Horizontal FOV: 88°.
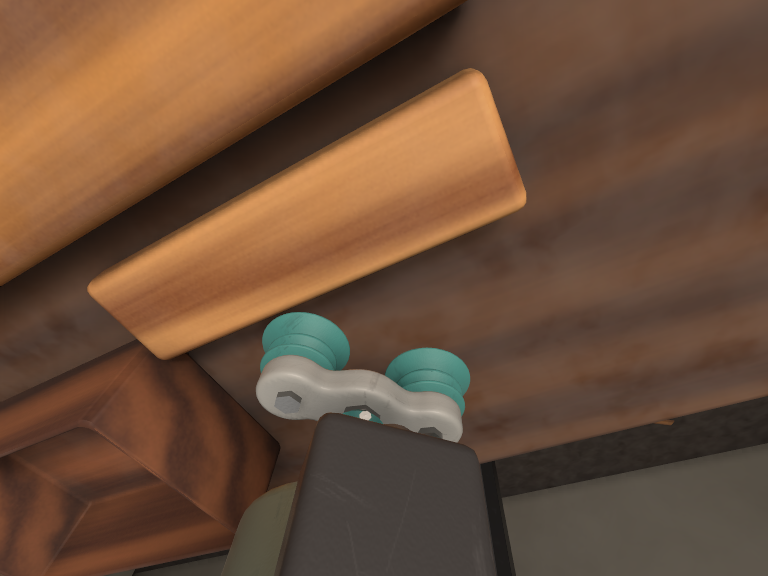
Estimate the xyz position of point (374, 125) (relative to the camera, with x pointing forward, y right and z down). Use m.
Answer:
(0.157, -0.004, -0.064)

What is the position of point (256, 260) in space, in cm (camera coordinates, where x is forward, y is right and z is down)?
(19.0, -6.1, -1.3)

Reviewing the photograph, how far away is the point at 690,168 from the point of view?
0.575ft

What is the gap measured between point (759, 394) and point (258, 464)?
0.325 metres

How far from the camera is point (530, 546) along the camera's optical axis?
60.02 inches

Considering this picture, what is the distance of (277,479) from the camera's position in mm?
332

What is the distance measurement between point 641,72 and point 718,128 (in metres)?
0.043

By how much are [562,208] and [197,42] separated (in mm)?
163

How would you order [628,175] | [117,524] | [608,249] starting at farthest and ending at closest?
[117,524]
[608,249]
[628,175]

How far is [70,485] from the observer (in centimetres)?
35.1

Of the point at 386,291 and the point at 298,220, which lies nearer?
the point at 298,220

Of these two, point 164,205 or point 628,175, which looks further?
point 164,205

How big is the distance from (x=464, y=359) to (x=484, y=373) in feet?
0.058

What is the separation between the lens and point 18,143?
157 millimetres

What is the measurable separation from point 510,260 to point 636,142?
0.241 ft

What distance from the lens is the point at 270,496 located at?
0.288 ft

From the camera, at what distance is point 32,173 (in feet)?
0.537

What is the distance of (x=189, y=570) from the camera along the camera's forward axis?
222.6 centimetres

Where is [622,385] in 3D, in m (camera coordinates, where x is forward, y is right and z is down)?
(0.249, 0.149, 0.061)

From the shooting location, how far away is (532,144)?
17.4 cm

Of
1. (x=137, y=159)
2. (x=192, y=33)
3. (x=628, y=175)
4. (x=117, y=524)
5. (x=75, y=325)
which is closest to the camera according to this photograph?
(x=192, y=33)

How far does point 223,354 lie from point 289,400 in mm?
150

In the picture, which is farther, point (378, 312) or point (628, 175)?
point (378, 312)
